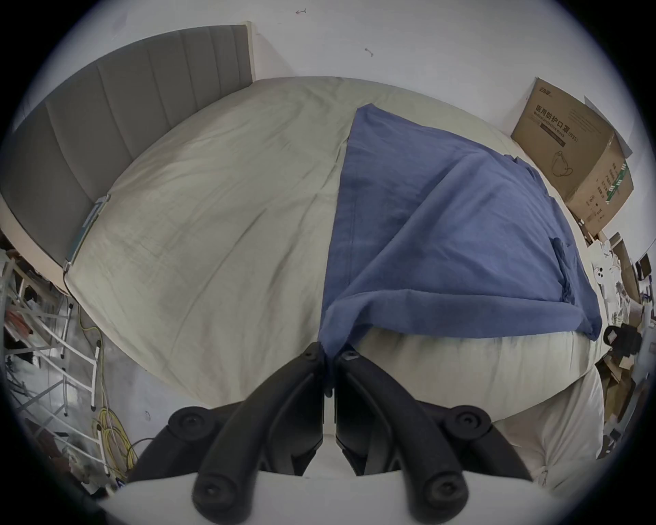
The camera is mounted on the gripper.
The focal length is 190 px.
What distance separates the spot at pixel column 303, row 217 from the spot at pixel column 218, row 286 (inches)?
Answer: about 3.9 inches
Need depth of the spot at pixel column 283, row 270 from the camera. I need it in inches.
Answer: about 6.0 inches
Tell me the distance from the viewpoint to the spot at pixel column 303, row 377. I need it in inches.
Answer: about 2.9 inches
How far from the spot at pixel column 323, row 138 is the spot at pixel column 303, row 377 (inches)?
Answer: about 12.4 inches
